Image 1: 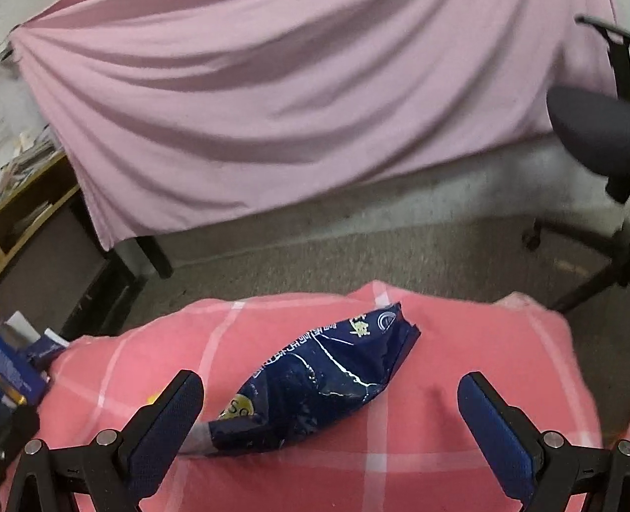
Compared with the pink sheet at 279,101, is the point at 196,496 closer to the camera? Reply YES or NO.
YES
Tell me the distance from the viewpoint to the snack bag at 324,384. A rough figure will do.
130 millimetres
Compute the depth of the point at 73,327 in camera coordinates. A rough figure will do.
936 millimetres
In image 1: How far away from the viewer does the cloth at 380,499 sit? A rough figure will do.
94 millimetres
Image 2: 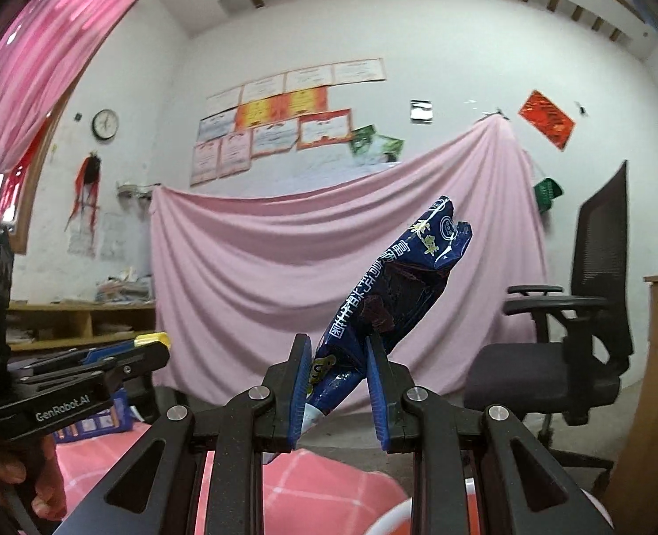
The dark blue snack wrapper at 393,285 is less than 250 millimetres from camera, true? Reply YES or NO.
YES
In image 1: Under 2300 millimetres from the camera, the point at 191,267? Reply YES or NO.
YES
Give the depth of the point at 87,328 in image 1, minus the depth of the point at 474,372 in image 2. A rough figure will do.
386 millimetres
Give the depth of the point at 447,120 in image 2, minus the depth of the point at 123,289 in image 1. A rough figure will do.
-174 millimetres
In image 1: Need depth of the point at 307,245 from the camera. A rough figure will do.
1095 millimetres
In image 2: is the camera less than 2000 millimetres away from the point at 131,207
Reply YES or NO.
YES
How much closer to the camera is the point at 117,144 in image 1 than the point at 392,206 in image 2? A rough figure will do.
269 millimetres
